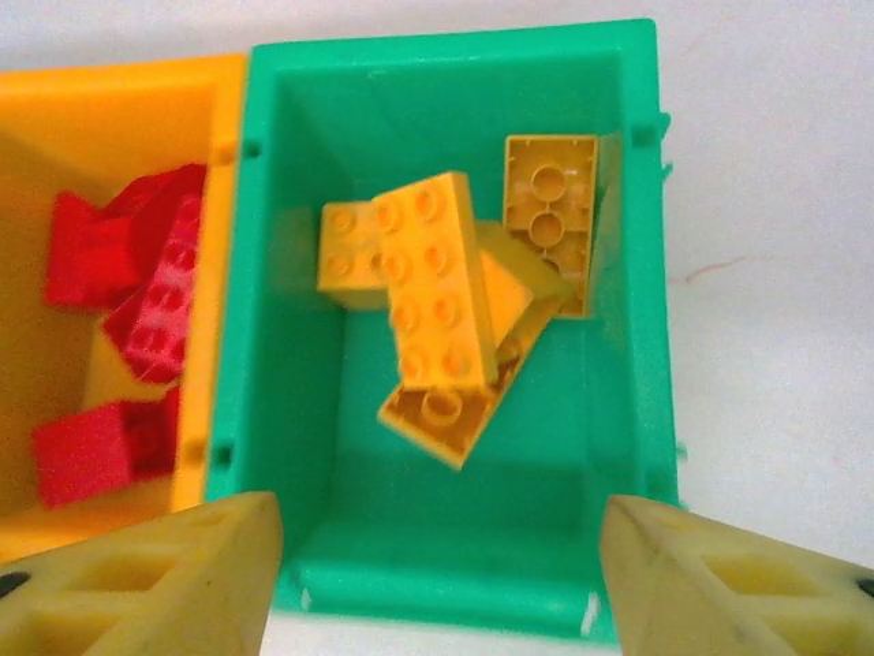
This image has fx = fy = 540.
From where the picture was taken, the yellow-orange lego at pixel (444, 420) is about 17 cm away.
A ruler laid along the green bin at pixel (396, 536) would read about 18 cm.
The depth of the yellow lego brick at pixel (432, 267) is 16 cm.
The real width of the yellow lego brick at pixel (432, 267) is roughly 3 cm.
